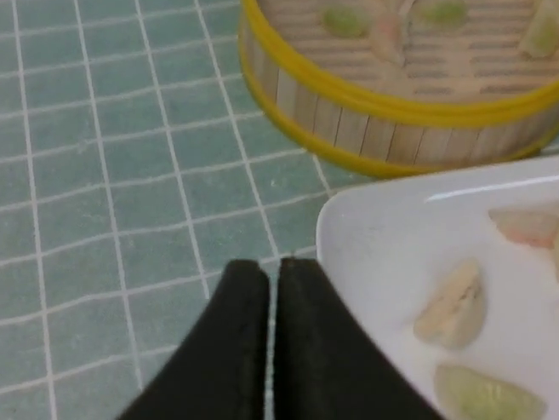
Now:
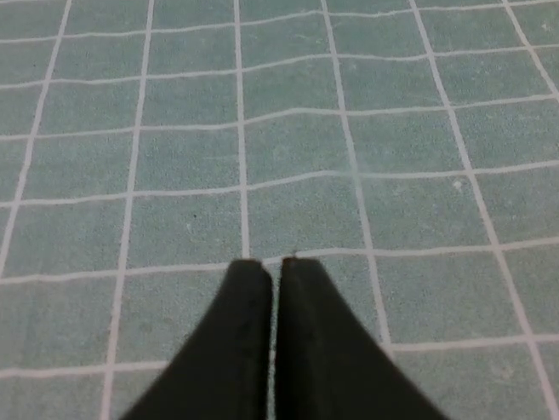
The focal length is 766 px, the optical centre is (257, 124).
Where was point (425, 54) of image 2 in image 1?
[186, 221]
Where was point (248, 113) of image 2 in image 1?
[50, 301]
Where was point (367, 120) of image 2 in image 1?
[143, 297]
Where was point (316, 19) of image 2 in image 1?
[100, 194]
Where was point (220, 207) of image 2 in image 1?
[34, 399]
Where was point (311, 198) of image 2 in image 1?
[102, 381]
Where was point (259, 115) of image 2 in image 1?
[58, 304]
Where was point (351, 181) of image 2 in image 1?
[132, 362]
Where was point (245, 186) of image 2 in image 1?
[51, 377]
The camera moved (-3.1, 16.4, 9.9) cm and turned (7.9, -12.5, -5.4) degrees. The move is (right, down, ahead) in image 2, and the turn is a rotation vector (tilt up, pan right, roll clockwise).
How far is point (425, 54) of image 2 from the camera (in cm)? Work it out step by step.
In image 1: (186, 221)
Lens distortion: small
With the camera's turn undone = (186, 221) rotated by (-7.9, 12.5, 5.4) degrees = (340, 332)
Shift in y = 332 - 54 = 278 px
Pixels from centre = 332 - 124 = 208 px
Depth = (focal length * move down - pixels from centre * move ahead) / shift = (766 * 16.4 - 208 * 9.9) / 278 = (12562.4 - 2059.2) / 278 = 10503.2 / 278 = 37.8 cm
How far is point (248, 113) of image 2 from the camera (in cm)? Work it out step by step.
In image 1: (50, 301)
Lens distortion: small
With the camera's turn undone = (50, 301) rotated by (-7.9, 12.5, 5.4) degrees = (197, 395)
Shift in y = 395 - 113 = 282 px
Pixels from centre = 395 - 124 = 271 px
Depth = (focal length * move down - pixels from centre * move ahead) / shift = (766 * 16.4 - 271 * 9.9) / 282 = (12562.4 - 2682.9) / 282 = 9879.5 / 282 = 35.0 cm
